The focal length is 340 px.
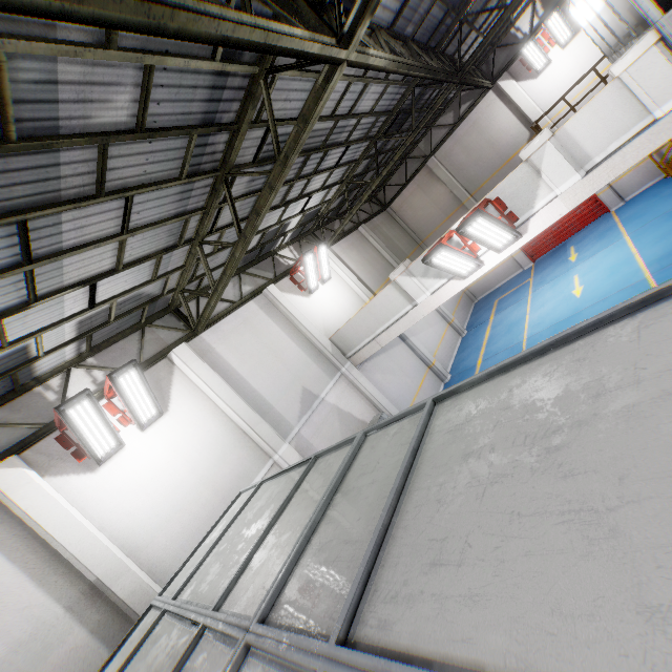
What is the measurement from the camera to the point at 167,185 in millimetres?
5492

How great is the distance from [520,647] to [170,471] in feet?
26.6

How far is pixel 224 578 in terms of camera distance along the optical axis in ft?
12.1

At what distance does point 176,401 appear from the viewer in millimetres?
8453

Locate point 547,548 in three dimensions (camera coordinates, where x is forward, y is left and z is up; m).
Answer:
(1.29, -0.81, -0.82)

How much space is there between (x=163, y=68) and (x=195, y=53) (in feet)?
1.58

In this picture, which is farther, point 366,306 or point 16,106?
point 366,306

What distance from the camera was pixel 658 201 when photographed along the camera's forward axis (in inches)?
511

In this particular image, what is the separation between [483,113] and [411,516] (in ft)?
64.0

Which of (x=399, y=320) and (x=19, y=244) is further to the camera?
(x=399, y=320)

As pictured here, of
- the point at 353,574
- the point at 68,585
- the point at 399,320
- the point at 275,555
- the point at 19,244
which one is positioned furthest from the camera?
the point at 399,320

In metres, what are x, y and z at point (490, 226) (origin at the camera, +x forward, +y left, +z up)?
(7.07, -3.26, 2.31)

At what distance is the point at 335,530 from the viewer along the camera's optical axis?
2.64 m

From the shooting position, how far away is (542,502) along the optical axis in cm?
146

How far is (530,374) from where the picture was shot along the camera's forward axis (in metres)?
2.26

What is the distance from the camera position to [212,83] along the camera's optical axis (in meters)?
4.69

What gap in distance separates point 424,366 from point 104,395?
11695 mm

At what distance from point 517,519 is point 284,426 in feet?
28.7

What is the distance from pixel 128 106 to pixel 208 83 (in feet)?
3.97

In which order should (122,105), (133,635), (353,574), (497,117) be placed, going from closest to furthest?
(353,574)
(122,105)
(133,635)
(497,117)

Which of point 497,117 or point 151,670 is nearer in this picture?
point 151,670

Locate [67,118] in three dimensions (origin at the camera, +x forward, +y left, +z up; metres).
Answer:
(3.58, 2.86, 2.32)

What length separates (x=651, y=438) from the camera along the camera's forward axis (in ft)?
4.31
